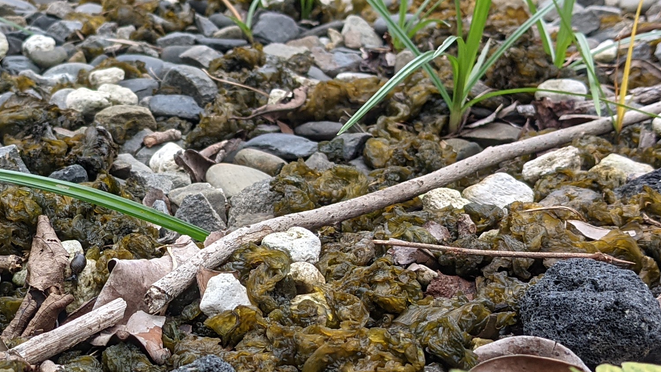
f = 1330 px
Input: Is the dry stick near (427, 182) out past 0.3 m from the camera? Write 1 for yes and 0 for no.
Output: 1
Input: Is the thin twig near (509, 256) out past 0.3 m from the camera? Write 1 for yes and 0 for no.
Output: 1
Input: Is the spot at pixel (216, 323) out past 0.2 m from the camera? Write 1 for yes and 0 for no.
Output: 1
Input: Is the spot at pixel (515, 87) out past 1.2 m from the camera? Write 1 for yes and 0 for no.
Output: 0
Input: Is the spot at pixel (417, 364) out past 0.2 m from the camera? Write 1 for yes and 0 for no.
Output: 1
